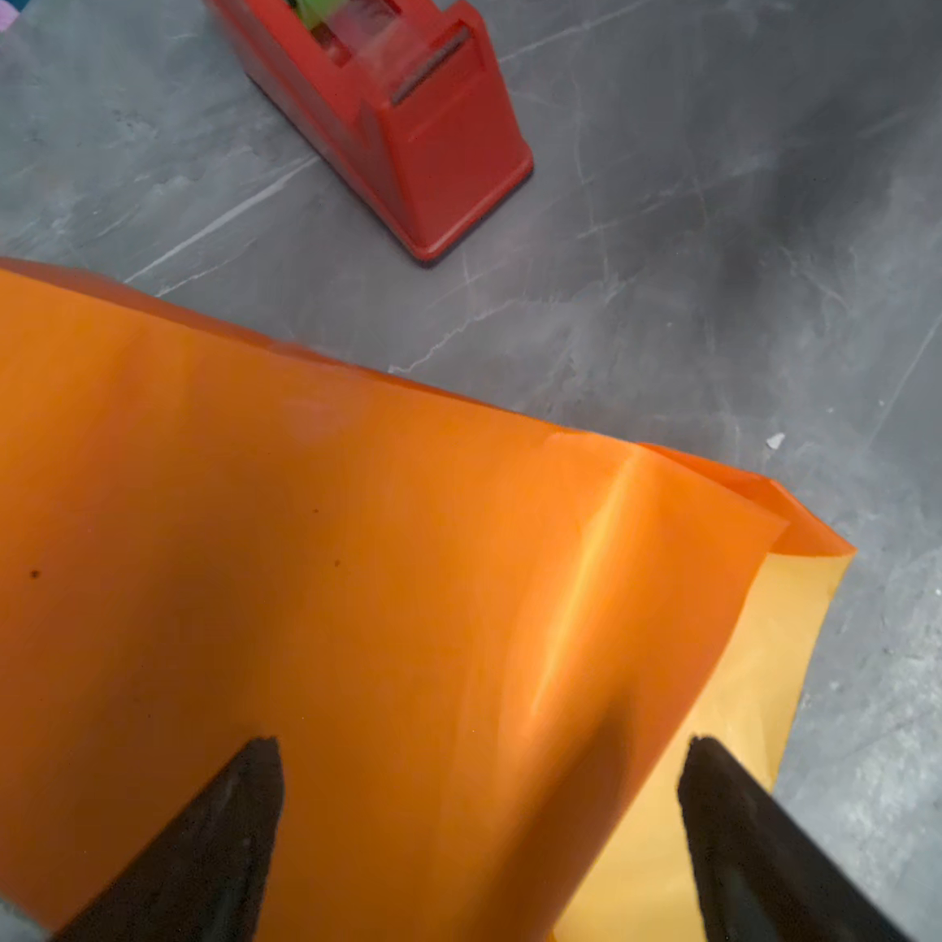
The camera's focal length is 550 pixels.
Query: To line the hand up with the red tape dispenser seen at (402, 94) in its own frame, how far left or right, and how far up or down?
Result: To line the gripper up with the red tape dispenser seen at (402, 94) in its own frame, it should move 27 millimetres left and 106 millimetres up.
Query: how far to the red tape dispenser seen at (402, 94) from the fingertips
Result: About 173 millimetres from the red tape dispenser seen at (402, 94).
